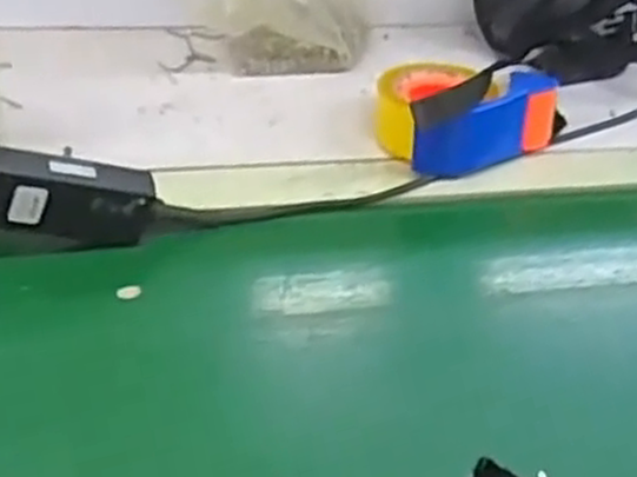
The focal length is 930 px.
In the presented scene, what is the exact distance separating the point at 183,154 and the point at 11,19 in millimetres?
418

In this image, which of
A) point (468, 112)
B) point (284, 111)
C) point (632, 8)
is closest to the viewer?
point (468, 112)

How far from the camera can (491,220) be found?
842 mm

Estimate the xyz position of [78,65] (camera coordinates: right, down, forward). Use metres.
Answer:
(-0.223, -0.162, 0.889)

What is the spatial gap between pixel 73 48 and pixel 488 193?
0.423 meters

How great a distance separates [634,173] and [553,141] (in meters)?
0.095

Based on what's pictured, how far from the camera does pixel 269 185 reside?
0.752 m

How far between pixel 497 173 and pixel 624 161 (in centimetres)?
13.6

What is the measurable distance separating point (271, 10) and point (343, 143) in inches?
5.67

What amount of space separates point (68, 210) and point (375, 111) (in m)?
0.288

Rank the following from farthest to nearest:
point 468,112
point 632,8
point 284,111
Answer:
point 632,8 > point 284,111 > point 468,112

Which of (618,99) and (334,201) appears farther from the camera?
(618,99)

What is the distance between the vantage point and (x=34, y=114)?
32.18 inches

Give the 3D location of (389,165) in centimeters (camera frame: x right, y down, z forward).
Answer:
(6.2, -6.4, 80.1)

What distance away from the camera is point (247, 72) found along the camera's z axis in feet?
2.901

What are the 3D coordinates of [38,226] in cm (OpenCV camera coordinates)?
(-19.3, -0.9, 66.9)

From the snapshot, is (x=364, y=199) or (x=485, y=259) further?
(x=485, y=259)

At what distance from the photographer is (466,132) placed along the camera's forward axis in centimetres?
76.4

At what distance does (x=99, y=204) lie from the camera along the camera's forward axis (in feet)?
2.197

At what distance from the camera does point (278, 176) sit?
763 mm

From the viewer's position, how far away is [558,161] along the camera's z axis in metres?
0.835

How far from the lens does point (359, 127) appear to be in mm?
820

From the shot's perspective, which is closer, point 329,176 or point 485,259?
point 329,176
